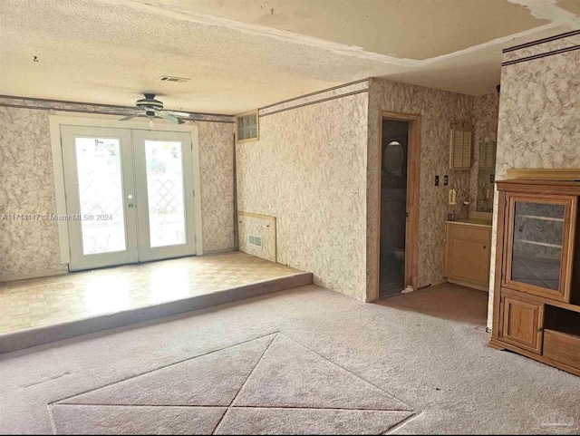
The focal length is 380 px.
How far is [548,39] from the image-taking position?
9.32 ft

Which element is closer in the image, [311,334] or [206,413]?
[206,413]

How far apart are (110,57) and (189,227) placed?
3.35 metres

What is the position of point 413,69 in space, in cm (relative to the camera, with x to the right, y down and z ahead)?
(118, -142, 362)

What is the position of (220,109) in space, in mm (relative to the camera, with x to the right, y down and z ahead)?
(-1055, -1655, 5773)

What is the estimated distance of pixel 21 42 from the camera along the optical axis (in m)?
2.75

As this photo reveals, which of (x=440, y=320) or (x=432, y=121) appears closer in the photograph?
(x=440, y=320)

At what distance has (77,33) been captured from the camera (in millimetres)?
2600

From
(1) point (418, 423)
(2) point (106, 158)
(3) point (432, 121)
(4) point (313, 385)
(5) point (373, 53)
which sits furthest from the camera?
(2) point (106, 158)

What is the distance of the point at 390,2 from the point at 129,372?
9.73 feet

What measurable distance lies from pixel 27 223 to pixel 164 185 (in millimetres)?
1831

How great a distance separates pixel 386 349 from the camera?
3049 mm

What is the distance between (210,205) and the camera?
634 cm

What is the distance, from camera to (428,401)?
2.33 m

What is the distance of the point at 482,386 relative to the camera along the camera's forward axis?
2.50 m

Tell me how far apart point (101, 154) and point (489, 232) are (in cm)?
514

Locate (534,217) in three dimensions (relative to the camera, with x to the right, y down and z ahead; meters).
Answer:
(1.76, -0.01, 2.74)

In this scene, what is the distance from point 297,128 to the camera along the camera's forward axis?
4969 mm

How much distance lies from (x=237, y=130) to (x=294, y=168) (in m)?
1.73

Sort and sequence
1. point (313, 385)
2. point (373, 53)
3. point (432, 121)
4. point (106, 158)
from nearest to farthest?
point (313, 385)
point (373, 53)
point (432, 121)
point (106, 158)

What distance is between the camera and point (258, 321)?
12.0 ft

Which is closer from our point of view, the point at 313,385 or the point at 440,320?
the point at 313,385

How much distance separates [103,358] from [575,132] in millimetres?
3947
